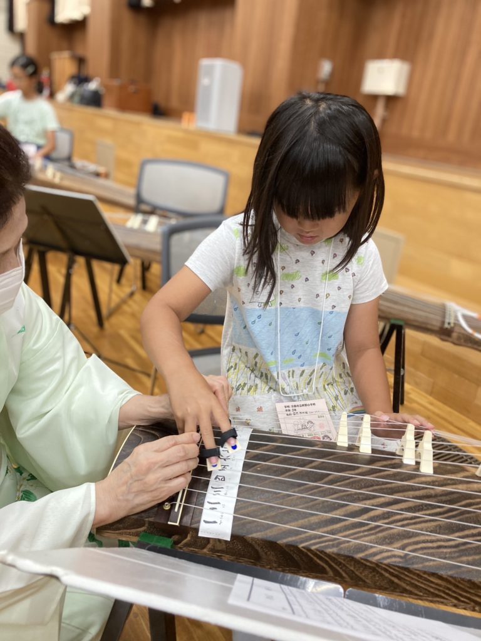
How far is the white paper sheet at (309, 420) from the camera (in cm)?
107.8
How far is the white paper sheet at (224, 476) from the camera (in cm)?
74.7
